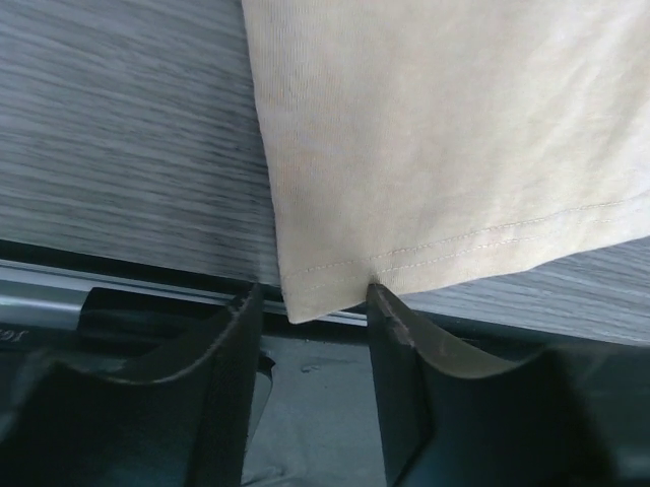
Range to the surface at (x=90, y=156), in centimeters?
11 cm

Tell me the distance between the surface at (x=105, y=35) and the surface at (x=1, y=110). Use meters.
0.03 m

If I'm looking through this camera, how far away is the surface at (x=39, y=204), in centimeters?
11 cm

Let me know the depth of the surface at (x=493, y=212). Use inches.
6 in

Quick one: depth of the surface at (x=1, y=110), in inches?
4 in

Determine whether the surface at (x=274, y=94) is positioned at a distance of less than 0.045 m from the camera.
no

